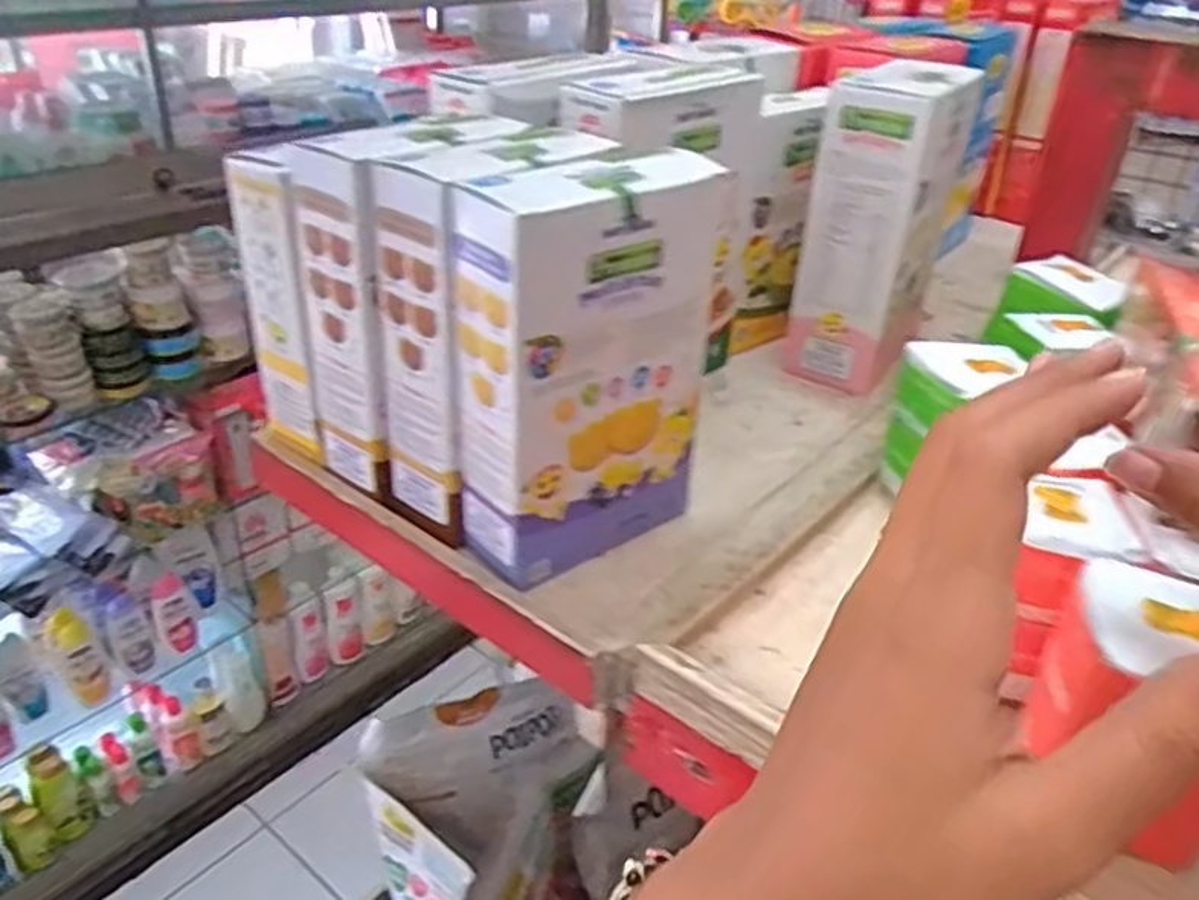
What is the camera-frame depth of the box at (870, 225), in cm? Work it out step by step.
Opposite edges: (913, 61), (829, 388)
Physical span parallel to the image plane ≈ 19.9 cm
Span in pixels = √((913 - 829)² + (388 - 61)²) = 338 px
Focal length ≈ 910 px
Depth = focal length × physical span / span in pixels = 910 × 19.9 / 338 = 53.6 cm
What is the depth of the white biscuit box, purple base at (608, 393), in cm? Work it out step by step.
Opposite edges: (592, 158), (592, 559)
Physical span parallel to the image plane ≈ 16.1 cm
Span in pixels = 559 - 158 = 401 px
Depth = focal length × physical span / span in pixels = 910 × 16.1 / 401 = 36.5 cm
